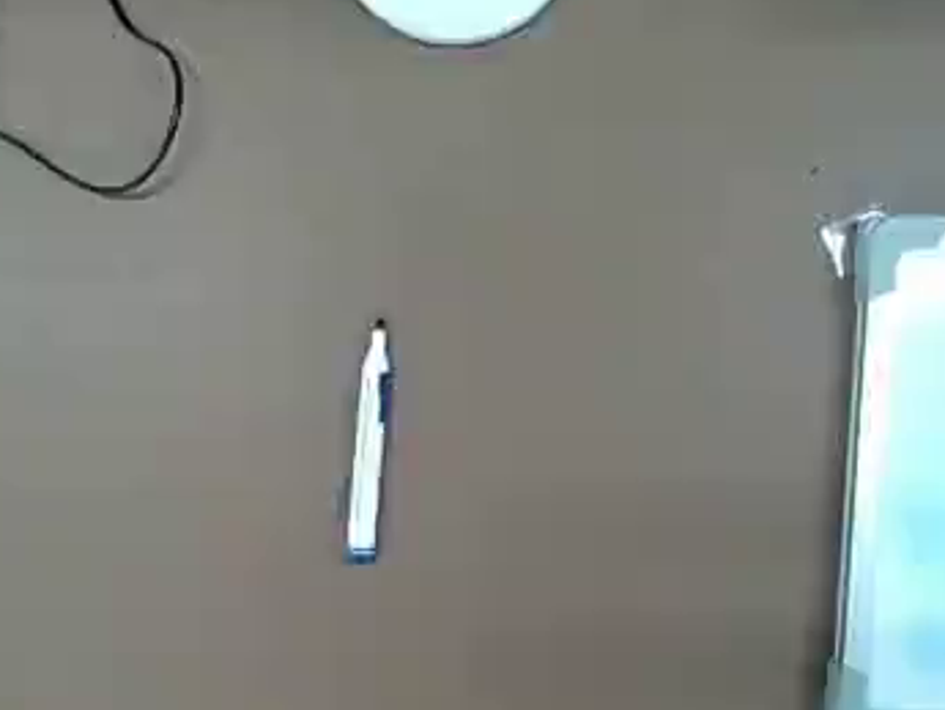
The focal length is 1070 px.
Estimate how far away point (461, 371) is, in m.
0.60
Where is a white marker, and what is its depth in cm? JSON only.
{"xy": [379, 368], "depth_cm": 60.0}
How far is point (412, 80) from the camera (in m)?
0.59
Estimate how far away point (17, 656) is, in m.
0.62
